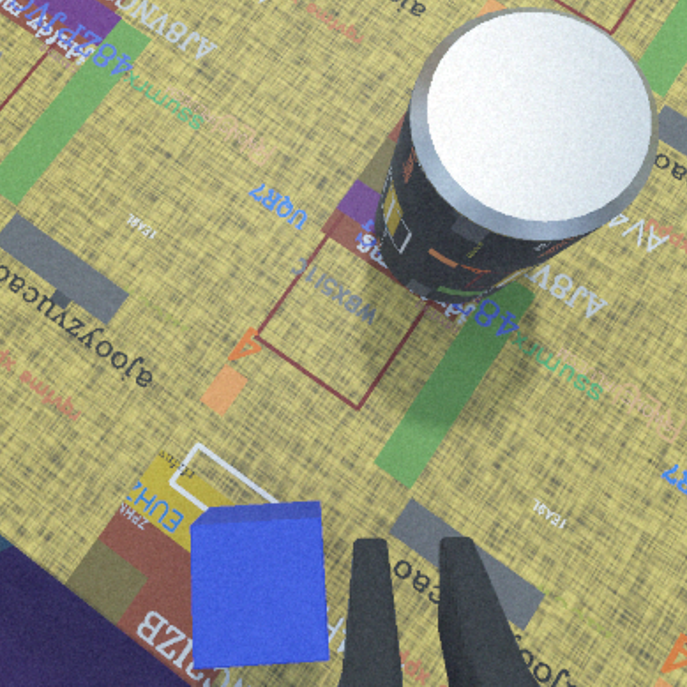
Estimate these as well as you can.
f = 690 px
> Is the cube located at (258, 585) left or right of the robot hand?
left
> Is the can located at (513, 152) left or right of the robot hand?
right
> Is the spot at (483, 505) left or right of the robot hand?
right
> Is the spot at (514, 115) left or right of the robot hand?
right
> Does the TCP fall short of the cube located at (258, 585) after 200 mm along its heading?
No
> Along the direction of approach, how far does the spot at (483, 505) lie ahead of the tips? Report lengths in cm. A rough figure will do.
15
